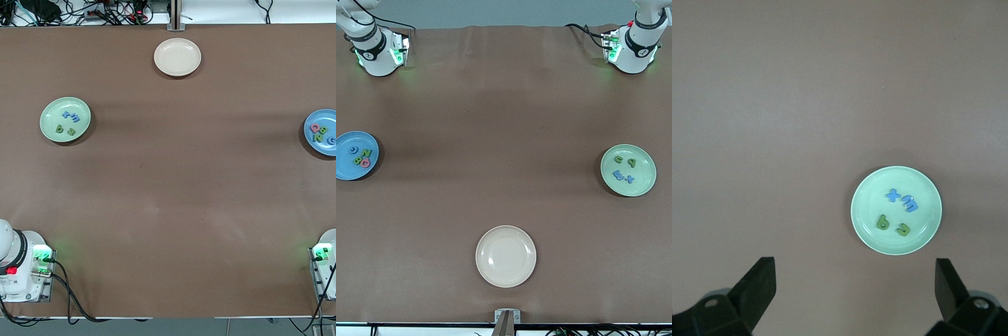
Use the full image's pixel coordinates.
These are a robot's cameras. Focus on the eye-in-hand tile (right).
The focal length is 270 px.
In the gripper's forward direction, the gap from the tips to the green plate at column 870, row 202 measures 446 mm.
